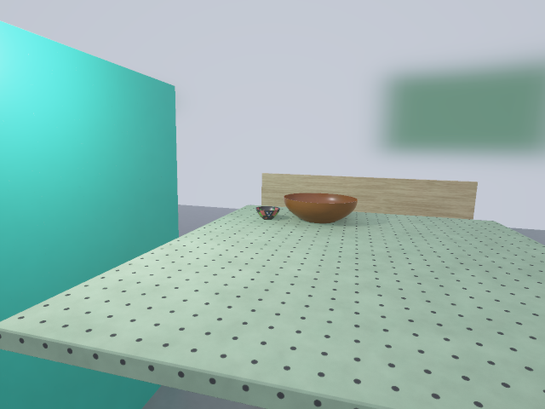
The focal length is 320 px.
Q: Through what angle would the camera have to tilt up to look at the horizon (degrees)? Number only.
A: 9
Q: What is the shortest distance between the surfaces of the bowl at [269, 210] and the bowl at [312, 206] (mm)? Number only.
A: 22
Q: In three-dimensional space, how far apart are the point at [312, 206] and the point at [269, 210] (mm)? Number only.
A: 157
